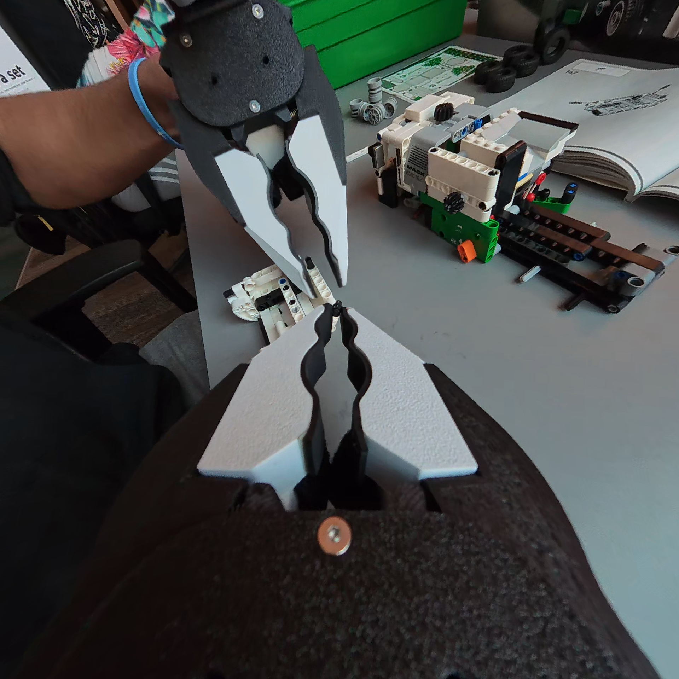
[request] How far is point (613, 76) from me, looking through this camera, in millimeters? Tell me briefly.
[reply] Depth: 296 mm.
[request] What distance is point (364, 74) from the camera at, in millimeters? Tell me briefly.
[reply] Roughly 447 mm.
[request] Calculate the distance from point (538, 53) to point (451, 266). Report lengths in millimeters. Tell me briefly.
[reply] 349 mm
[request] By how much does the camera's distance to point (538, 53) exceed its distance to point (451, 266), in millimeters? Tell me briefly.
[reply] 124 mm behind.
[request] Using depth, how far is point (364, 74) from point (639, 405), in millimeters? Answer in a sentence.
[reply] My estimate is 553 mm.
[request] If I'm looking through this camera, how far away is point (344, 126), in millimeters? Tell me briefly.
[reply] 380 mm.
